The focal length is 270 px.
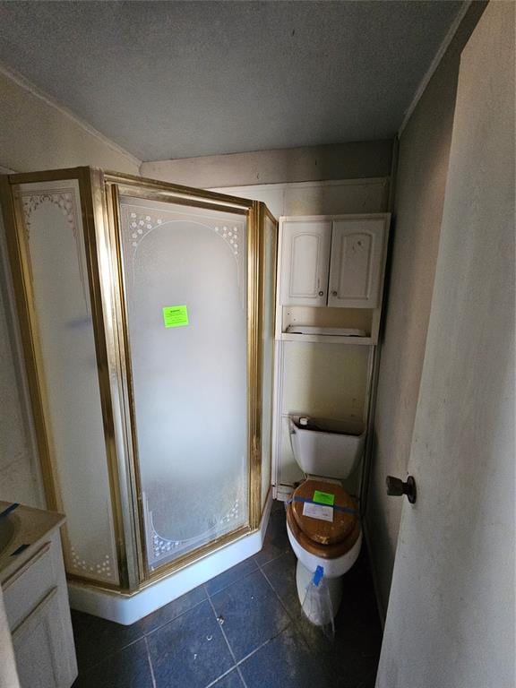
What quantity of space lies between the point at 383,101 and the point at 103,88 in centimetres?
123

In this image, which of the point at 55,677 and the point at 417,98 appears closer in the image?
the point at 55,677

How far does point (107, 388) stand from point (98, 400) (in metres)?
0.08

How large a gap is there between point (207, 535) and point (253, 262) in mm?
1467

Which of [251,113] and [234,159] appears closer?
[251,113]

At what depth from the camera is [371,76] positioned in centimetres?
107

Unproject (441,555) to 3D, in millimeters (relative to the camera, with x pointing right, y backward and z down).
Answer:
(360, -529, 417)

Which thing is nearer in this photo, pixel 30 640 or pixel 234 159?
pixel 30 640

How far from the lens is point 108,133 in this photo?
149 centimetres

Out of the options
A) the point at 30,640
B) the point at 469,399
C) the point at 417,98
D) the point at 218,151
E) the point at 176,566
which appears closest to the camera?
the point at 469,399

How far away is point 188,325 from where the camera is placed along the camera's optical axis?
4.03 feet

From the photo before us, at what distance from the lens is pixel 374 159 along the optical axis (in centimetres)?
155

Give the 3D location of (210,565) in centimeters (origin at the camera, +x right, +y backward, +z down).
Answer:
(-26, -145, 120)

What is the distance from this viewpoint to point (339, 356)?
1752mm

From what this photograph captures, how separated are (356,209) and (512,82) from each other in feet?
4.39

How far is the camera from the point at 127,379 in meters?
1.11

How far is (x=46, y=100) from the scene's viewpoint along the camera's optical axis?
1.19 m

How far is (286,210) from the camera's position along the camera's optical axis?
1.72m

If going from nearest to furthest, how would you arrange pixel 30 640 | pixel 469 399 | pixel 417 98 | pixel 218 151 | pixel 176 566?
pixel 469 399 → pixel 30 640 → pixel 417 98 → pixel 176 566 → pixel 218 151

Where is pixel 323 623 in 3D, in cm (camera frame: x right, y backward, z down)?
(31, -125, 130)

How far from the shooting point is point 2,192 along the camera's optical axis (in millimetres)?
997

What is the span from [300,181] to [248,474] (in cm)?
179

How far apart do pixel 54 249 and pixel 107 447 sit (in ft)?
2.65
